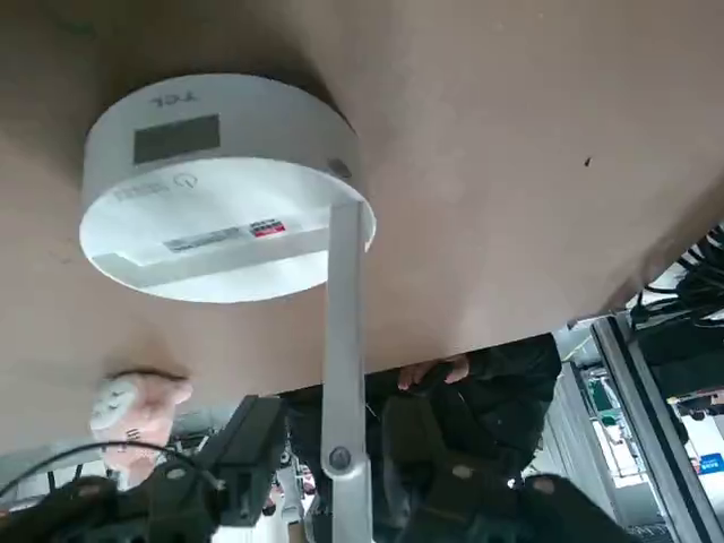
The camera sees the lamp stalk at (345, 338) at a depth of 14.9cm.
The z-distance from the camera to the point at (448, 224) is 27.8cm.
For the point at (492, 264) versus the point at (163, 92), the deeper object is the point at (492, 264).
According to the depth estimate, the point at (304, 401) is 96.7cm from the camera.
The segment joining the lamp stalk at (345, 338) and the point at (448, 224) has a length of 15.2cm.
